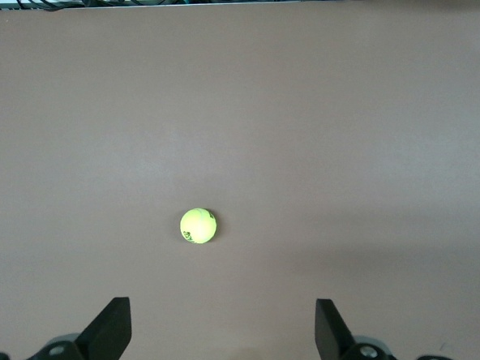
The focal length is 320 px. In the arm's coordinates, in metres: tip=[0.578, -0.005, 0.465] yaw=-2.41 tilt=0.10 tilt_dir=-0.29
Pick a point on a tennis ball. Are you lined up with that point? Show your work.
Tennis ball: at (197, 222)
Where the gripper would land: (250, 227)
Offset right in the picture ≈ -0.096 m
Offset up in the picture ≈ 0.015 m
Picture right, in the arm's axes = (cos(yaw), sin(yaw)) = (cos(-2.41), sin(-2.41)) = (-0.744, -0.668)
Picture up, in the arm's axes = (-sin(yaw), cos(yaw)) = (0.668, -0.744)
Move = offset right × picture right + offset up × picture up = -0.096 × (-0.744, -0.668) + 0.015 × (0.668, -0.744) = (0.081, 0.053) m
New position = tip + move = (0.578, -0.005) + (0.081, 0.053) = (0.659, 0.048) m
Length of the move = √(0.081² + 0.053²) = 0.097 m
Lined up (within 0.02 m)? 0.097 ≥ 0.02, so no
